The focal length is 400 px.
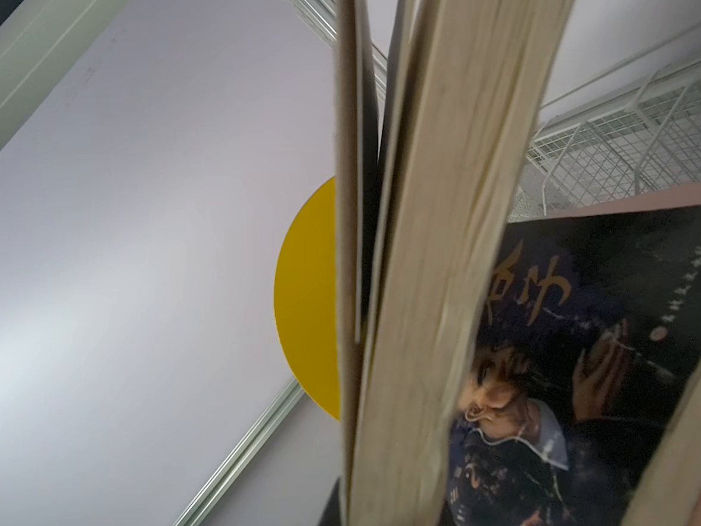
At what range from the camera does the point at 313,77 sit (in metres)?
0.673

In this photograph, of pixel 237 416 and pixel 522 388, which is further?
pixel 237 416

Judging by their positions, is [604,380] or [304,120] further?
[304,120]

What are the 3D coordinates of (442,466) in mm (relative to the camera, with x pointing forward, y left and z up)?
(66, -16, -32)

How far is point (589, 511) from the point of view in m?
0.104

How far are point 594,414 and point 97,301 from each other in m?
0.706

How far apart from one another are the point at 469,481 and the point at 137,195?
649 millimetres

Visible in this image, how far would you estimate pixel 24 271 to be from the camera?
63.7 cm

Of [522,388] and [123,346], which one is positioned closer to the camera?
[522,388]

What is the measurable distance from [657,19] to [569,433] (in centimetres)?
31.8

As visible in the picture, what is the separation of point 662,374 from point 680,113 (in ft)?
0.930

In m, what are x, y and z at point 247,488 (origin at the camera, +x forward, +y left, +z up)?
(0.686, 0.170, -0.357)

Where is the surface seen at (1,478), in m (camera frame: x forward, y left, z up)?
(0.650, 0.528, -0.308)

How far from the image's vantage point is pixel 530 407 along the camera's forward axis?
14.5 cm

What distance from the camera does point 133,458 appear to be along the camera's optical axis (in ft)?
2.200

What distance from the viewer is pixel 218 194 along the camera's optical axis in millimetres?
665

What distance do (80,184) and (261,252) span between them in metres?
0.278

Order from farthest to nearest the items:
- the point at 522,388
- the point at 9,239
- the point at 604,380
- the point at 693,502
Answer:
the point at 9,239
the point at 522,388
the point at 604,380
the point at 693,502

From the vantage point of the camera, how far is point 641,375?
0.115m

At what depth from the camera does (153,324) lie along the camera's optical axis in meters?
0.664

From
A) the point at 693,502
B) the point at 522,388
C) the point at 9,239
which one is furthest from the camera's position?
the point at 9,239

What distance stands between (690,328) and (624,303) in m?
0.026

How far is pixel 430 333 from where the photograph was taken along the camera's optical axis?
0.197 ft
